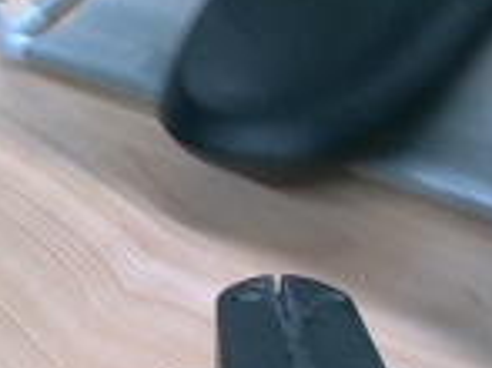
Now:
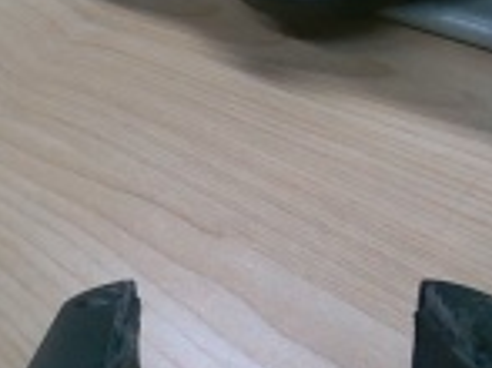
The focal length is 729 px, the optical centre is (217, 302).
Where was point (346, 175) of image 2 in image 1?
out of view
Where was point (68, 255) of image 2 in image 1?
out of view
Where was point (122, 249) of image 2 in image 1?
out of view
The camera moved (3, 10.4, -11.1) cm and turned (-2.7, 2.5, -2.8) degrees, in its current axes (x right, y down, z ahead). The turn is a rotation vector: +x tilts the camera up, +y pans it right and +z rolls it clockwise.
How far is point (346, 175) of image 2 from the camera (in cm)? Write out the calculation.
Match in image 1: out of view, so can't triangulate
Depth ~ 24.5 cm
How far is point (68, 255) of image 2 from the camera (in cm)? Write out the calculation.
Match in image 1: out of view, so can't triangulate
Depth ~ 25.2 cm
